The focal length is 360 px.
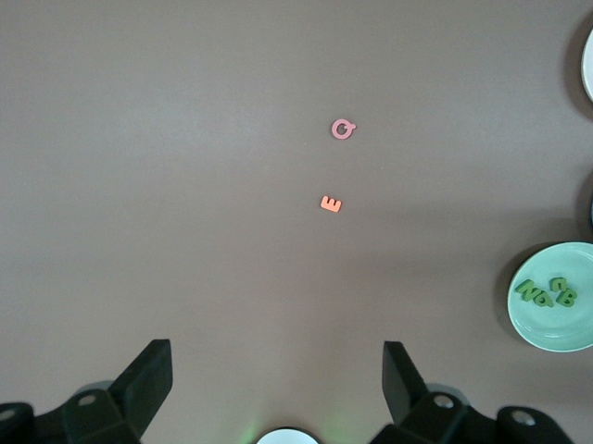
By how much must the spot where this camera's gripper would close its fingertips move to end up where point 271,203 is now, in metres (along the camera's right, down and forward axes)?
(-0.040, -0.101, 0.468)

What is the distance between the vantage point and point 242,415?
2.334 feet

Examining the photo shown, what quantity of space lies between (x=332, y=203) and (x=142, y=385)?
518 mm

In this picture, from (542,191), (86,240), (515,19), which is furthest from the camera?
(86,240)

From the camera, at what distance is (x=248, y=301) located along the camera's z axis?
667 mm

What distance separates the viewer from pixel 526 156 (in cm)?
59.4

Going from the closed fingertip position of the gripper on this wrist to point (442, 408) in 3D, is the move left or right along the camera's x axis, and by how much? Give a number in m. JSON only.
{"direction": "right", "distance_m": 0.051}

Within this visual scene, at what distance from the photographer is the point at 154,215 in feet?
2.12

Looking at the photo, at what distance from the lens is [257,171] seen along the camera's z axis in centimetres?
62.3

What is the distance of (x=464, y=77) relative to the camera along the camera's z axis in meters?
0.58

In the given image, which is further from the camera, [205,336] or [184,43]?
[205,336]

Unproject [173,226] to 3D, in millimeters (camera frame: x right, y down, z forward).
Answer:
(-227, 0, 649)

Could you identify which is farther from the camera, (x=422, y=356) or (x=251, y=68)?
(x=422, y=356)

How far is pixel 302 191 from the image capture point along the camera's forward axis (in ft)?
2.05

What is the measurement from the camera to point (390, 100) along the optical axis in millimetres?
590

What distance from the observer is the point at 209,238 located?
0.65 metres

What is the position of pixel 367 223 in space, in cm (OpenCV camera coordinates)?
(11.9, -0.4, 62.9)

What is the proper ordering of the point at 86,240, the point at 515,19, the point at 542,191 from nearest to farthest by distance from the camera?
the point at 515,19 < the point at 542,191 < the point at 86,240

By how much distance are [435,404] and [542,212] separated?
2.084 feet

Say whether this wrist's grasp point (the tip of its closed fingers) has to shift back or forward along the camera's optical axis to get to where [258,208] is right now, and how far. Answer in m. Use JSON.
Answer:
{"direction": "forward", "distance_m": 0.471}

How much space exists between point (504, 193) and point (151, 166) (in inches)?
24.11

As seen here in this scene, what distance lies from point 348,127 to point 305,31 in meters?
0.17

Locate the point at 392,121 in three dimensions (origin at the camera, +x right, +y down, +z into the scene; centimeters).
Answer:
(15.4, -17.4, 59.6)

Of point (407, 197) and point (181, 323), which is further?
point (181, 323)

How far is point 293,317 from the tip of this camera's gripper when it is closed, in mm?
516

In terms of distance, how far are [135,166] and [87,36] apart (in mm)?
225

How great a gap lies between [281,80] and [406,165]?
0.828 ft
